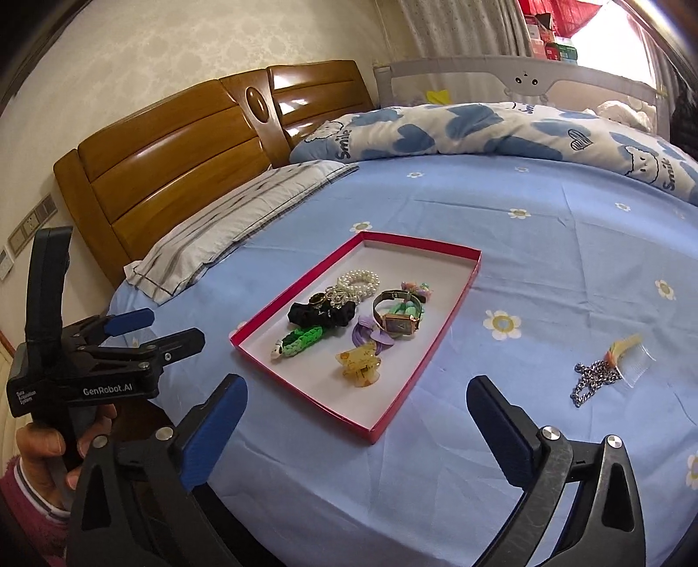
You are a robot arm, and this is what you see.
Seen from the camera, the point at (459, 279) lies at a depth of 345 millimetres.
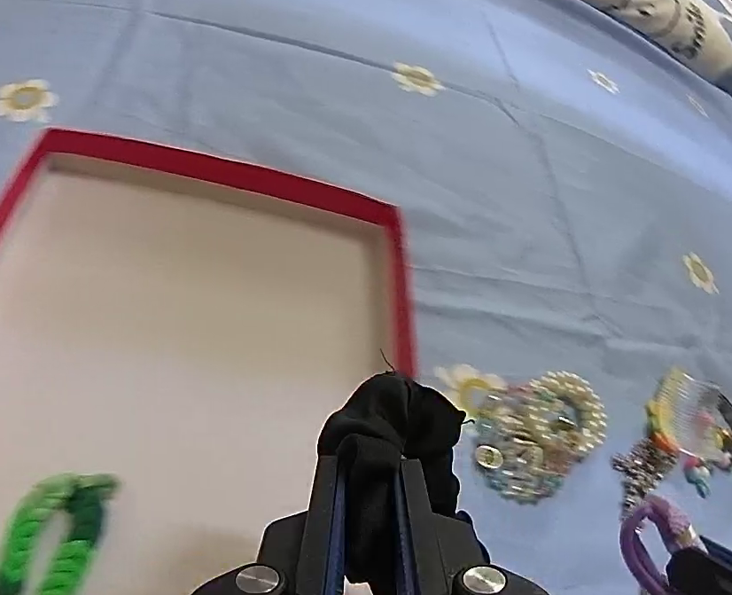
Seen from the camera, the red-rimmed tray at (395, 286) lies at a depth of 288 millimetres.
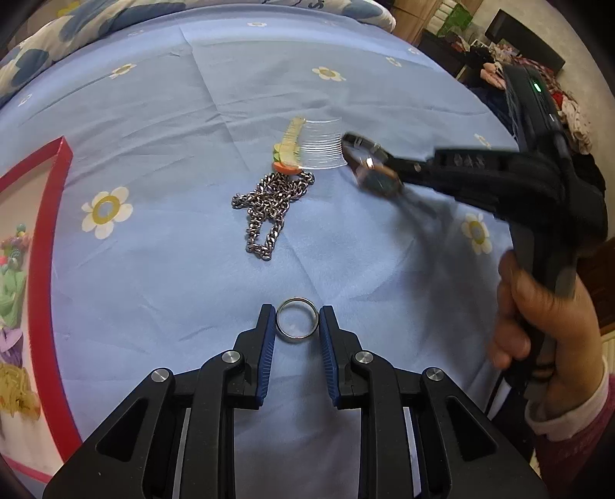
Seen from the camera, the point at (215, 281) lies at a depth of 131 millimetres.
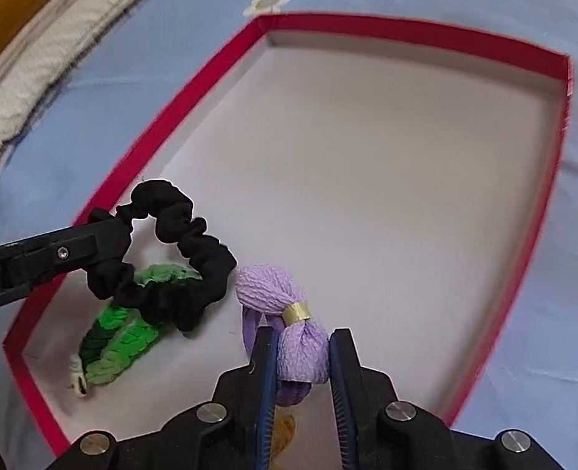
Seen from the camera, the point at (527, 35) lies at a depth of 181 millimetres.
